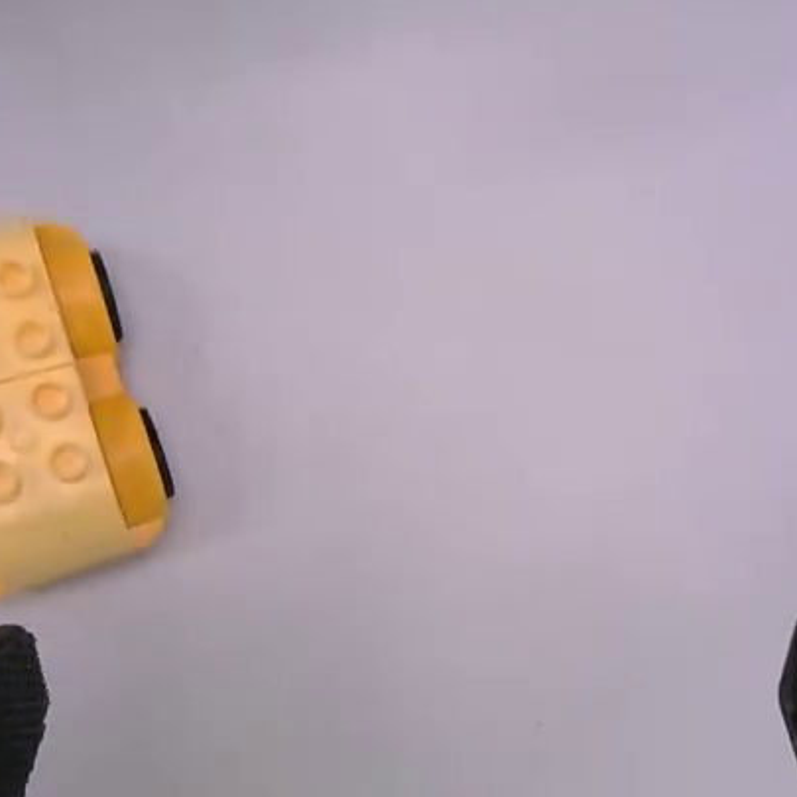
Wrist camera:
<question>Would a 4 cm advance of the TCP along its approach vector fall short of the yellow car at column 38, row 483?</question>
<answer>Yes.</answer>
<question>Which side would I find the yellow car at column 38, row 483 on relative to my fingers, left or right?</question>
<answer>Left.</answer>
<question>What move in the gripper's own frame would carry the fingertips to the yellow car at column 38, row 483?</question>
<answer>8.8 cm left, 2.8 cm down and 8.3 cm forward.</answer>
